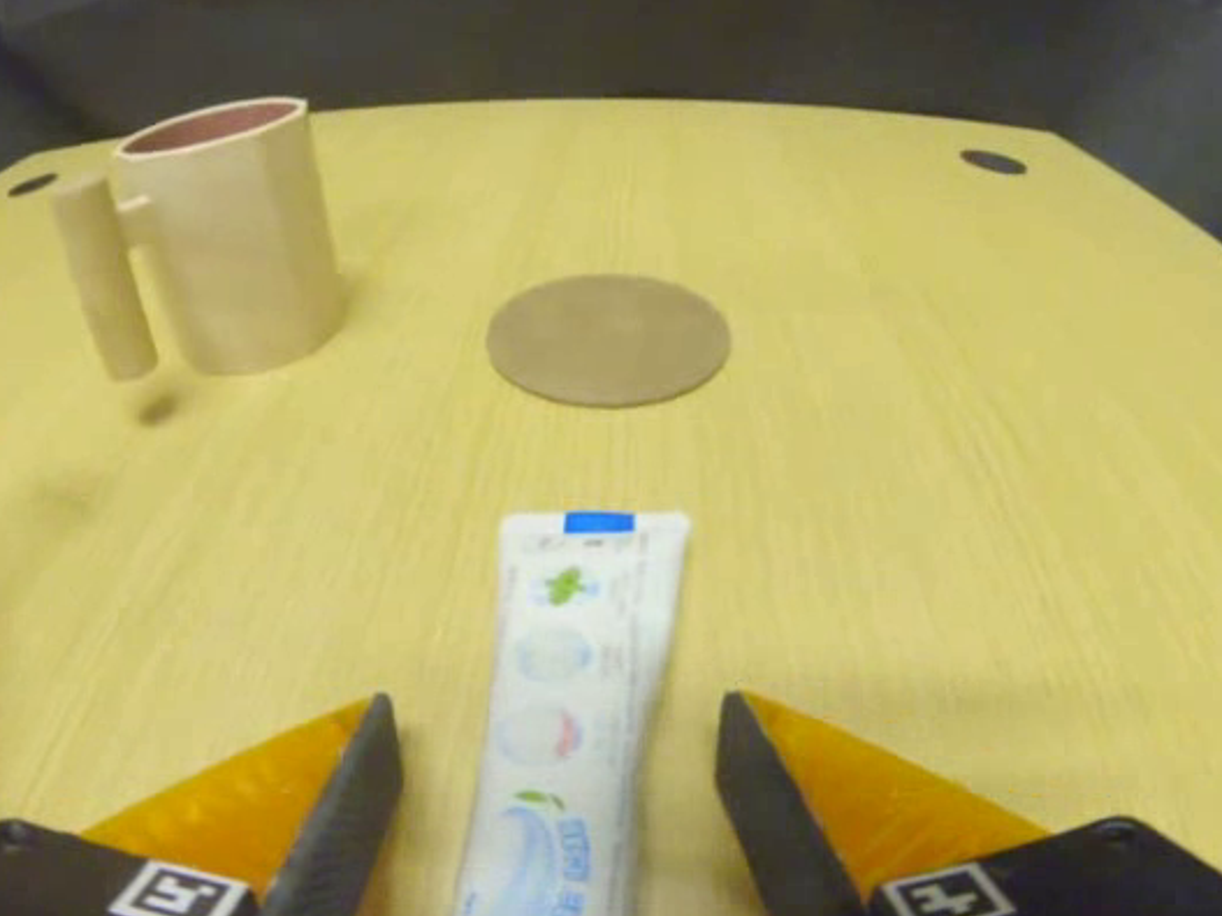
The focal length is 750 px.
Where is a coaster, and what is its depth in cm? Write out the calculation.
Position in the image: (608, 339)
Edge pixels: (485, 342), (731, 342)
Apparent size = 731 - 485 = 246 px
True size ≈ 9.4 cm
Depth = focal length * true size / apparent size = 750 * 9.4 / 246 = 28.7 cm
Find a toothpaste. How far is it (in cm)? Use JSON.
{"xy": [550, 796], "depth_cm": 12.6}
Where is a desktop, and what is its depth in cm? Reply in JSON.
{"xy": [1051, 460], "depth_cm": 21.7}
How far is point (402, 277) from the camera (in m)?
0.34
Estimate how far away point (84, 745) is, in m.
0.14
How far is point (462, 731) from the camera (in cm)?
15.1
